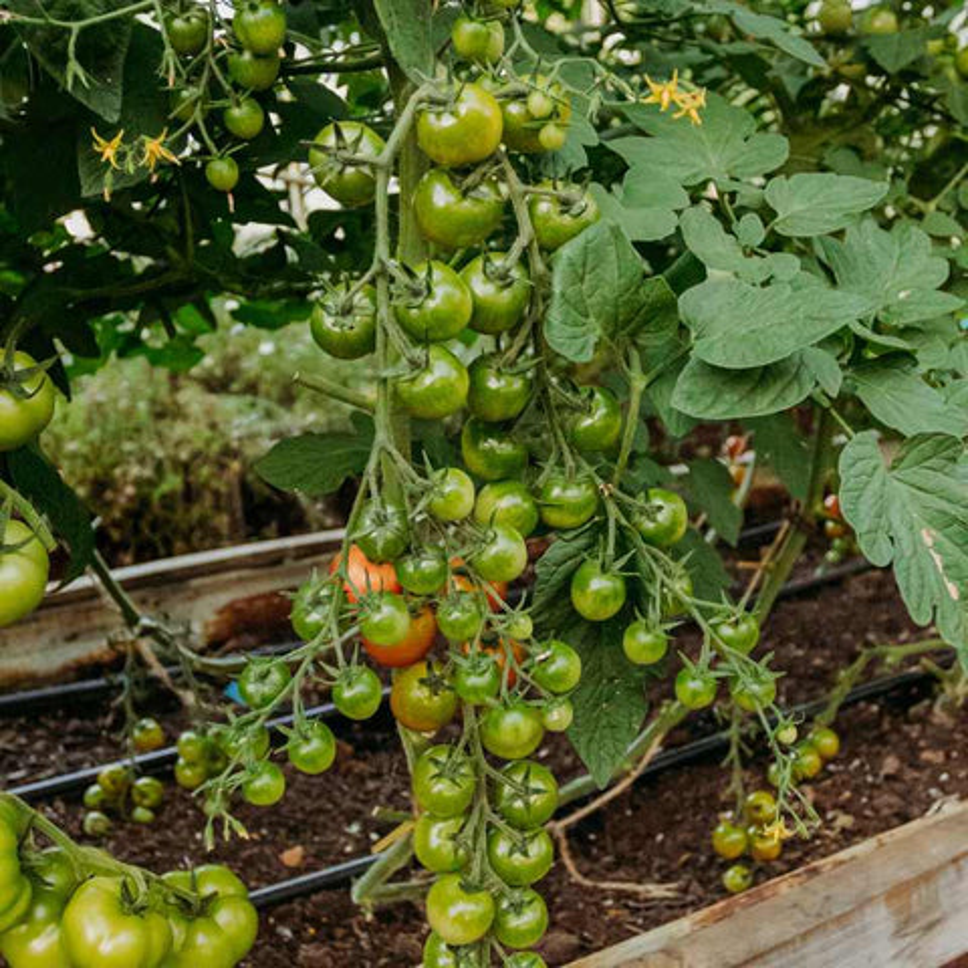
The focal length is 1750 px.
Prompt: Can you tell me which is farther away, the spot at (960,357) or the serrated leaf at (763,319)? Tell me briefly.
Response: The spot at (960,357) is further.

Prompt: The large unripe tomato at (456,208) is less than 100 cm from camera, true?
Response: Yes.

Prompt: From the camera's point of view, is the spot at (900,509) more than 200 cm away?
Response: No.

Prompt: Depth estimate for the spot at (946,571), please. Tell me briefly.
Response: I'd say 72.8 cm.

Prompt: What is the distance between the camera and the spot at (910,525)? Tell me briefly.
Response: Looks like 73.8 cm.

Prompt: Not the pixel distance, the real one: how far is the serrated leaf at (763,319) from the spot at (960,357)? Tell me briefly.
Response: Roughly 18.6 cm.

Prompt: I'm wondering how far the spot at (946,571) is from the large unripe tomato at (456,208). Tell me briefly.
Response: Best guess: 25.4 cm.

Prompt: Using depth, how far is the spot at (910,525) from the spot at (900,509)? Tell me briefly.
Response: Roughly 0.8 cm.

